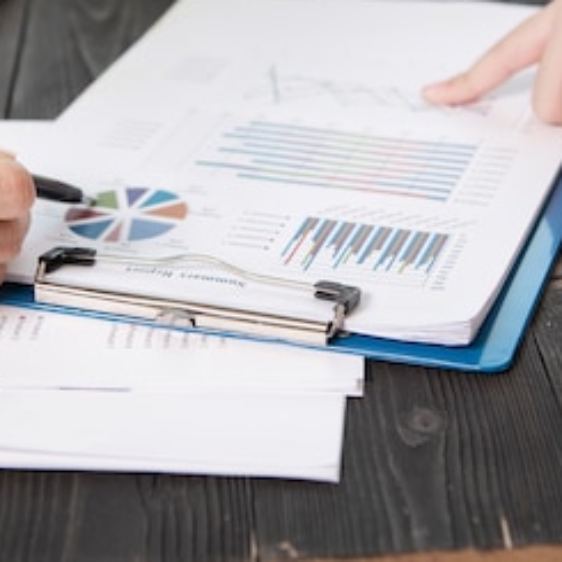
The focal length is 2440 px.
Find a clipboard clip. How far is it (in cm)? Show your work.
Location: (196, 313)
Edges: (35, 278), (345, 317)
Size in pixels = √((345 - 35)² + (317 - 278)²) = 312 px
True size ≈ 11.1 cm
Distance = focal length · true size / size in pixels = 2440 · 11.1 / 312 = 86.8 cm
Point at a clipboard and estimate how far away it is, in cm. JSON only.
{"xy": [439, 356], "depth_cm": 85.7}
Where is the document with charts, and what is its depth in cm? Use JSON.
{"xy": [303, 159], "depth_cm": 97.4}
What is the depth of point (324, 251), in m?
0.905
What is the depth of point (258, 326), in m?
0.868
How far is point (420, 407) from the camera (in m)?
0.841
